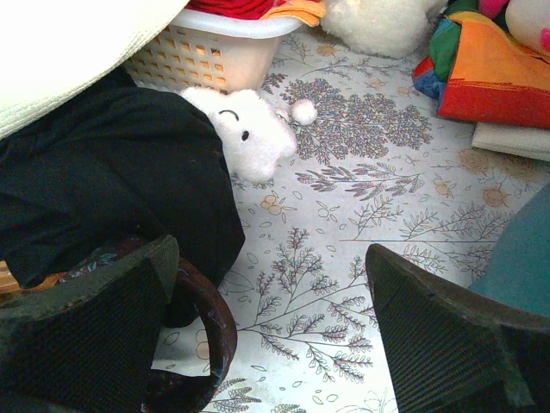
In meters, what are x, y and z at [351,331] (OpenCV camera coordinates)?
(0.048, 0.080, 0.210)

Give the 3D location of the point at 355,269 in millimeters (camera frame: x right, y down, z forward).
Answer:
(56, 44, 232)

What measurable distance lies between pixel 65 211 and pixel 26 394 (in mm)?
114

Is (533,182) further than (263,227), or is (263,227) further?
(533,182)

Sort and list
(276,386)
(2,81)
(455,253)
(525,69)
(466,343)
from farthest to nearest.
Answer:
(525,69), (455,253), (276,386), (2,81), (466,343)

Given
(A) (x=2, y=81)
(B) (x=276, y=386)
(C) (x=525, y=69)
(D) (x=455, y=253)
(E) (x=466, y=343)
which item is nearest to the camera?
(E) (x=466, y=343)

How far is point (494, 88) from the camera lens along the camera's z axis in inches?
10.72

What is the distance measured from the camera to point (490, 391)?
6.6cm

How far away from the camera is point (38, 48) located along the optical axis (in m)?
0.161

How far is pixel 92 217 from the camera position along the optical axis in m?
0.163

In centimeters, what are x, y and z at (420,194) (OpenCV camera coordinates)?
(11.6, -1.0, 26.7)

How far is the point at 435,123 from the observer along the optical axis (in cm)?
30.7

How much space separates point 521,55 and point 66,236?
0.368 meters

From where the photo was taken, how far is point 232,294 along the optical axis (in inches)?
8.77

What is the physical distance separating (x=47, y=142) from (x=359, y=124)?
0.238 metres

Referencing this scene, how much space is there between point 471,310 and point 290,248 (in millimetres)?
168

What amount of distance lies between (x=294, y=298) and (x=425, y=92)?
240 millimetres

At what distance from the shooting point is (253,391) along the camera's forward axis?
7.62 inches

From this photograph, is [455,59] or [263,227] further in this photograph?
[455,59]

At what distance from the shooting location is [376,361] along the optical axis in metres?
0.201

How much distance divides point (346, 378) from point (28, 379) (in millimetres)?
176

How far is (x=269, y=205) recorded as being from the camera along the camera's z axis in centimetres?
25.8

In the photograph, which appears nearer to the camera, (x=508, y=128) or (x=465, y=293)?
(x=465, y=293)
